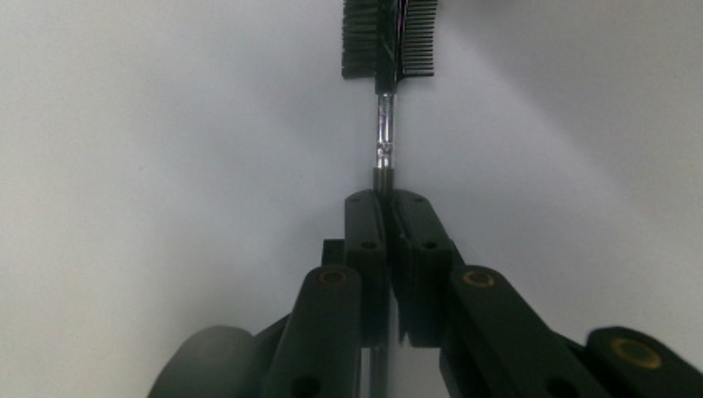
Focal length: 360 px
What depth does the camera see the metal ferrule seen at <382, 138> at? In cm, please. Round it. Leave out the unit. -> 10
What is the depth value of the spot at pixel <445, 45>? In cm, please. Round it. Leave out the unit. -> 10
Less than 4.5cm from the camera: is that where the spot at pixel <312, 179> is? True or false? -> false
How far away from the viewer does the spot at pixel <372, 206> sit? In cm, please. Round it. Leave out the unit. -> 9
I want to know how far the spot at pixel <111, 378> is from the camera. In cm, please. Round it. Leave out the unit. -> 13
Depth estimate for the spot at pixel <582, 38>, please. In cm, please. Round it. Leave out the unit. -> 9
